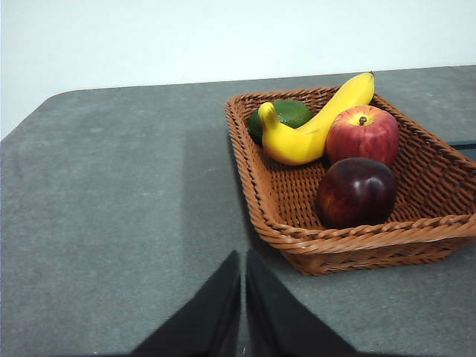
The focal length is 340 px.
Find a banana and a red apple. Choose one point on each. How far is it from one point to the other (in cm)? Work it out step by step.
Banana: at (315, 123), depth ≈ 37.7 cm
Red apple: at (362, 134), depth ≈ 32.4 cm
Offset across the image ≈ 3.8 cm
Depth offset = 37.7 − 32.4 = 5.3 cm
Total distance = √(offset across the image² + depth offset²) = √(3.8² + 5.3²) = 6.5 cm
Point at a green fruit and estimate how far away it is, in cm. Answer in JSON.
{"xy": [285, 113], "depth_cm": 39.6}
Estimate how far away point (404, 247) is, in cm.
25.6
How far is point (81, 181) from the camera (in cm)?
39.2
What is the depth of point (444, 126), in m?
0.488
